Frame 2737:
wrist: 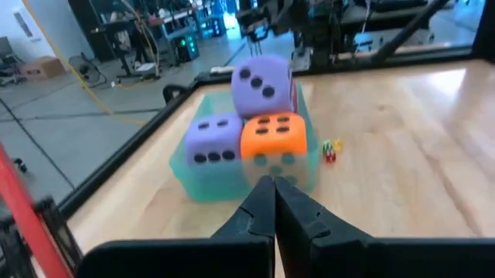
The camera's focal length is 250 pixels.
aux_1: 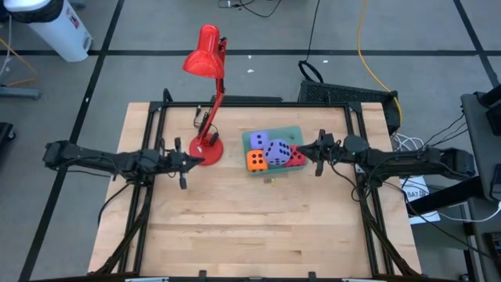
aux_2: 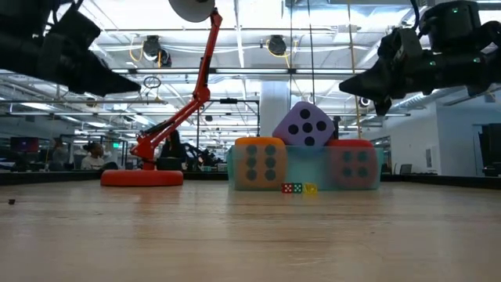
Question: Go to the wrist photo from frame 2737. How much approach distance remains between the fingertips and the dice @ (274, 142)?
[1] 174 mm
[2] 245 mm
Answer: 1

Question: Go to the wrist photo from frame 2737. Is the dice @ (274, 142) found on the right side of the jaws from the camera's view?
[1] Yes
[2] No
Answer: 1

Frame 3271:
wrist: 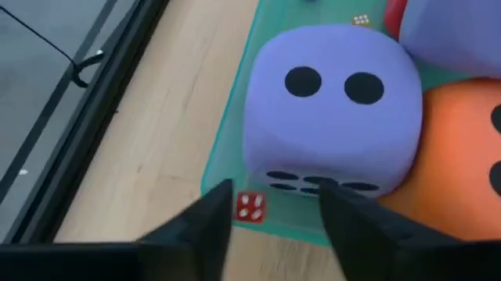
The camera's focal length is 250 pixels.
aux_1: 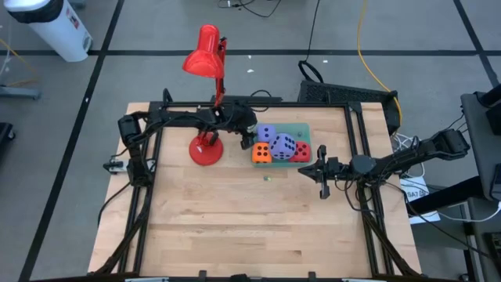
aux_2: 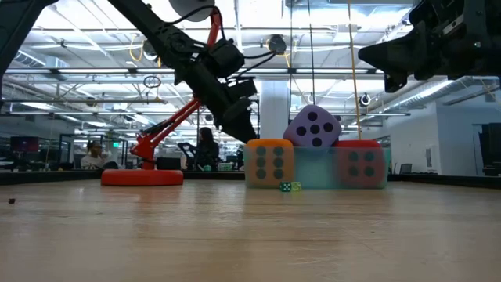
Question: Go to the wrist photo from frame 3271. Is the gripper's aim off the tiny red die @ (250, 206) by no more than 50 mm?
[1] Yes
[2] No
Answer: 1

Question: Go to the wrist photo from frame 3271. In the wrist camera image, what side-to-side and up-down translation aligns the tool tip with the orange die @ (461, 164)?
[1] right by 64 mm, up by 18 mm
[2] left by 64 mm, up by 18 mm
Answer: 1

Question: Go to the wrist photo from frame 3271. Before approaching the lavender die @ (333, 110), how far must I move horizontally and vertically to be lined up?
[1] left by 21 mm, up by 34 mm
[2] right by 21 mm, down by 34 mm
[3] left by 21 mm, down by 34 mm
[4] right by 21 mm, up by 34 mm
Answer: 4

